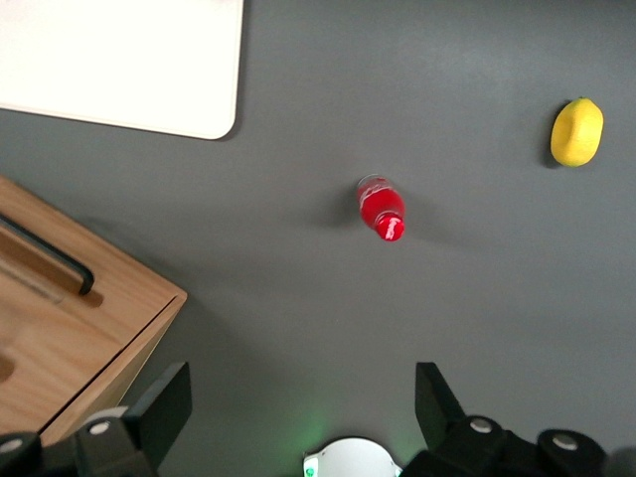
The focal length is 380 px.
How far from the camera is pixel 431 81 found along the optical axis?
0.506m

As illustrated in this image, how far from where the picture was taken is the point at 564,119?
492 millimetres

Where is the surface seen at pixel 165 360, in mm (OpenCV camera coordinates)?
(-273, 211, 661)

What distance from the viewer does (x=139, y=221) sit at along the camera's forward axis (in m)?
0.584

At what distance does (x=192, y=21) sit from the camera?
49.4cm

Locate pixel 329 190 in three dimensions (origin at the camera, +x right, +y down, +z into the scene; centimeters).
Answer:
(0.9, -7.0, 55.7)

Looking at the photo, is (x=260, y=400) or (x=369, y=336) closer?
(x=369, y=336)

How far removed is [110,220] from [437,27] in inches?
21.27

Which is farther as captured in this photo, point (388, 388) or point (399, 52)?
point (388, 388)

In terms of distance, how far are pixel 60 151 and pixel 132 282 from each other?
220mm

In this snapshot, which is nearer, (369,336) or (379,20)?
(379,20)

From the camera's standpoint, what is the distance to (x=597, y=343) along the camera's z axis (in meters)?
0.616

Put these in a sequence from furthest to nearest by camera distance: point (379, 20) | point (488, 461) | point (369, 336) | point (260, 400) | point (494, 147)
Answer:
point (260, 400) > point (369, 336) > point (494, 147) > point (379, 20) > point (488, 461)

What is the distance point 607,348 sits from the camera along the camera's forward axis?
61.8 cm

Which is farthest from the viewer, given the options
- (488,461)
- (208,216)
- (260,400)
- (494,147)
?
(260,400)

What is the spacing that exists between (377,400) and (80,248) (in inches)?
20.96

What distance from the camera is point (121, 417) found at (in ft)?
0.354

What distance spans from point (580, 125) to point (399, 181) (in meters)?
0.232

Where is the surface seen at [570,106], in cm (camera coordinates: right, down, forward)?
(31.9, -17.0, 48.8)

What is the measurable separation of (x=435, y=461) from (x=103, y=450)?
2.96 inches

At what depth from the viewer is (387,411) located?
675 mm

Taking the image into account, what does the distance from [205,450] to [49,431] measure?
45.5cm

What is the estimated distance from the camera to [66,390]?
367 millimetres
